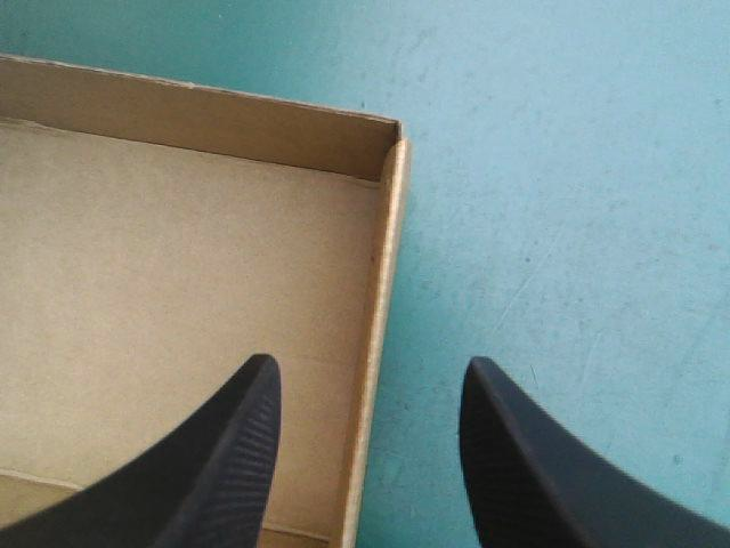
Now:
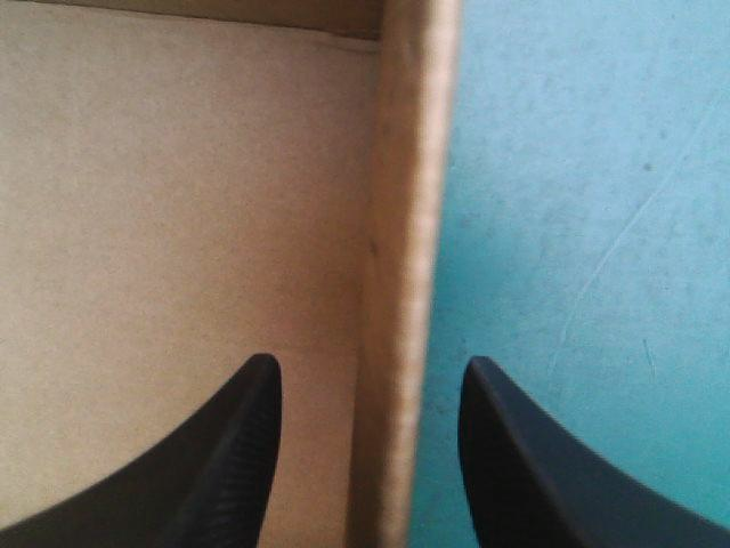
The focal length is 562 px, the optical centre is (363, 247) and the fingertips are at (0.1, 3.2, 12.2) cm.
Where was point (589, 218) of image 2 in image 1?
[495, 287]
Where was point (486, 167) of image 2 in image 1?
[437, 254]
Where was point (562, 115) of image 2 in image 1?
[479, 228]
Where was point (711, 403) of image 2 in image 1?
[574, 409]
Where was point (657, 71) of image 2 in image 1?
[531, 207]
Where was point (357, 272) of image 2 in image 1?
[360, 311]
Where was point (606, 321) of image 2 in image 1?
[507, 351]
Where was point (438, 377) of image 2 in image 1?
[404, 384]
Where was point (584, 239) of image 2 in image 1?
[493, 299]
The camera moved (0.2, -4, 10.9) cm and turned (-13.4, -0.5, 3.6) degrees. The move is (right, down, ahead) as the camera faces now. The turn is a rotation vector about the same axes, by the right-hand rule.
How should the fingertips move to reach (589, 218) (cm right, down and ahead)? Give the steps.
Same point in image 1: (495, 287)
Lens distortion: small
Without the rotation = (495, 287) rotated by (13.4, 0.5, -3.6) degrees = (500, 146)
Disparity in x = 500 − 589 = -89 px
Pixels from centre = 500 − 363 = 137 px
Depth = (focal length × move right − pixels from centre × move ahead) ÷ disparity = (562 × 0.2 − 137 × 10.9) ÷ (-89) = (112.4 − 1493.3) ÷ (-89) = -1380.9 ÷ (-89) = 15.5 cm
Right of the camera = (x − centre x) × depth ÷ focal length = (589 − 363) × 15.5 ÷ 562 = 6.2 cm
Down from the camera = (y − centre y) × depth ÷ focal length = (218 − 247) × 15.5 ÷ 562 = -0.8 cm
From the fingertips = (right, down, depth) − fingertips = (6.2, -0.8, 15.5) − (0.1, 3.2, 12.2) = (6.1, -4.0, 3.3) cm
If I closed now, would that point be between the fingertips? no
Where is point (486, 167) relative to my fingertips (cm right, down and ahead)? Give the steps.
Same point in image 1: (437, 254)
Lens distortion: small
Without the rotation = (437, 254) rotated by (13.4, 0.5, -3.6) degrees = (440, 115)
Disparity in y = 115 − 167 = -52 px
Pixels from centre = 115 − 247 = -132 px
Depth = (focal length × move down − pixels from centre × move ahead) ÷ disparity = (562 × (-4) − (-132) × 10.9) ÷ (-52) = (-2248 − (-1438.8)) ÷ (-52) = -809.2 ÷ (-52) = 15.6 cm
Right of the camera = (x − centre x) × depth ÷ focal length = (486 − 363) × 15.6 ÷ 562 = 3.4 cm
Down from the camera = (y − centre y) × depth ÷ focal length = (167 − 247) × 15.6 ÷ 562 = -2.2 cm
From the fingertips = (right, down, depth) − fingertips = (3.4, -2.2, 15.6) − (0.1, 3.2, 12.2) = (3.3, -5.4, 3.4) cm
If I closed now, would that point be between the fingertips? no
